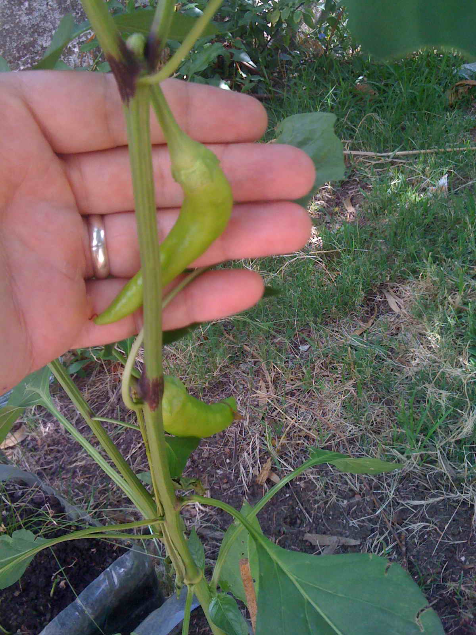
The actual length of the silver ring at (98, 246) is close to 2 centimeters.
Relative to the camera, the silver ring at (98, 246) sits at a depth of 31 centimeters.
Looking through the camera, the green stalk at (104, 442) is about 29 centimeters away.
